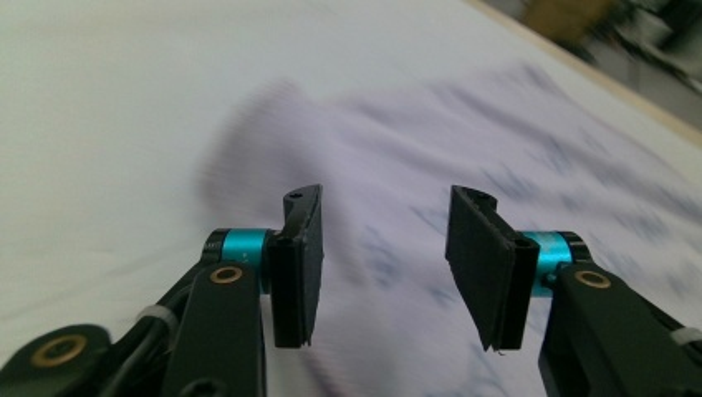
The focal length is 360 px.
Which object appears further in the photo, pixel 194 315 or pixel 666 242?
pixel 666 242

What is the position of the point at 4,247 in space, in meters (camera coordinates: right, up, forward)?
(-0.115, -0.016, 0.118)

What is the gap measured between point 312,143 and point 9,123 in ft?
0.427

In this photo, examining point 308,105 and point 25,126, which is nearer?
point 25,126

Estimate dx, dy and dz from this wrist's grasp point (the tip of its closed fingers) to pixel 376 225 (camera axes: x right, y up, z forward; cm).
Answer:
(0.2, -0.5, 4.8)

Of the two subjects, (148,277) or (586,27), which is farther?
(586,27)

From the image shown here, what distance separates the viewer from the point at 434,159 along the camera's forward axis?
20.3 cm

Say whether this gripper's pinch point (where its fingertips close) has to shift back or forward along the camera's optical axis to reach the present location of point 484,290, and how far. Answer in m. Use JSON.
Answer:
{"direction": "back", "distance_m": 0.033}

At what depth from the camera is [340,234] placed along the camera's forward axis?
154mm

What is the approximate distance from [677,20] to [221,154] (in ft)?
11.242

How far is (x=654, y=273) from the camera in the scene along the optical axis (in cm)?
18.2

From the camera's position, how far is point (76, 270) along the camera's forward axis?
0.390ft

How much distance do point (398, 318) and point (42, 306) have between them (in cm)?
11.6

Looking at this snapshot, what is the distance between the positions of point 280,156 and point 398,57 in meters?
0.152

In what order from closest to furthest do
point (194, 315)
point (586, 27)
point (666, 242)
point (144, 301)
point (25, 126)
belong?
point (194, 315), point (144, 301), point (25, 126), point (666, 242), point (586, 27)

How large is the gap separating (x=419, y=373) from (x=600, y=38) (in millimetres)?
3116

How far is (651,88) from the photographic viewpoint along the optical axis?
2.236m

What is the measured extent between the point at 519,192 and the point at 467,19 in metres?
0.257

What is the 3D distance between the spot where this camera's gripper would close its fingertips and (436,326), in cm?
5.2

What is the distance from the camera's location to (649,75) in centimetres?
238.1

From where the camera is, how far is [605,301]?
0.203 ft

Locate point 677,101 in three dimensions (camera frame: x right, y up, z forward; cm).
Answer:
(200.0, 59.4, 218.6)

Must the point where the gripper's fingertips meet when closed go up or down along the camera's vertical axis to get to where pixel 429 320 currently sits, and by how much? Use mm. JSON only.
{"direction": "down", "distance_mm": 39}

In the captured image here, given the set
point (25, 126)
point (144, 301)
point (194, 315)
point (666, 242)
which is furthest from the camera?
point (666, 242)

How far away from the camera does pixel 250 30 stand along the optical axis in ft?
0.827

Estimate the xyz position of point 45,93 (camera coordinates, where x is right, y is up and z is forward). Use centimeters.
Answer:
(-14.4, 5.0, 16.8)

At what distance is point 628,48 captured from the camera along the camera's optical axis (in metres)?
2.573
